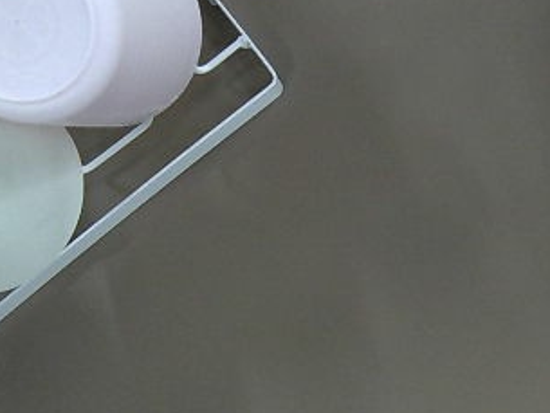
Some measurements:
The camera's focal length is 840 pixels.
- the depth at the spot at pixel <294, 119> (inches)? Number only.
= 16.1
- How far does the spot at pixel <547, 125> sit from the spot at pixel <294, 119> (inches)? Number only.
= 4.7
- Guess how far the spot at pixel <473, 314> is from the lens. (in inches) Number only.
= 14.7
- Depth of the spot at pixel <491, 80> from the viewer (inches)? Number only.
= 15.4
- How much distance separates the camera from the spot at pixel <13, 300> (inches)? Number only.
= 16.2
- Checking: how far is the spot at pixel <547, 125> from my camera right now (inches)? Number only.
= 15.1
- Along the viewing direction, how far away is the spot at pixel <345, 132> (inches)? Number only.
= 15.8
- Tell me the distance from the viewpoint to the spot at pixel <132, 222>. (in inches) Number only.
= 16.4
